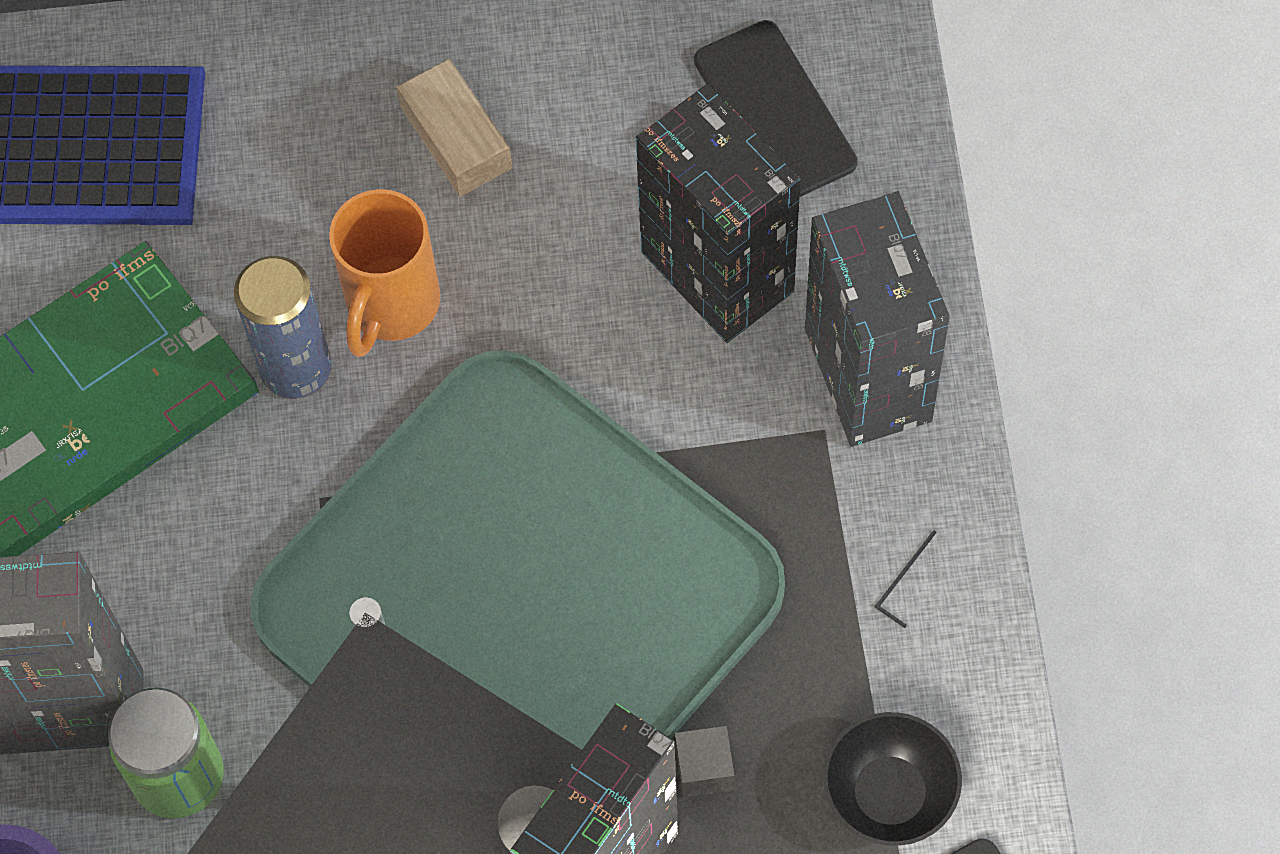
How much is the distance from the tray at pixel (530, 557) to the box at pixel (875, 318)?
Straight line: 0.31 meters.
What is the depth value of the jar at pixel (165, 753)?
About 1.99 meters.
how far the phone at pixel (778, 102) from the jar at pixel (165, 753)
0.68 meters
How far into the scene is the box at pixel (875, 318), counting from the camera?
I'd say 2.02 meters.
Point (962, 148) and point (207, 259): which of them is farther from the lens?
My answer is point (962, 148).
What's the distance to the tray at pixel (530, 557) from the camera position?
The camera is 2.15 meters from the tray at pixel (530, 557).
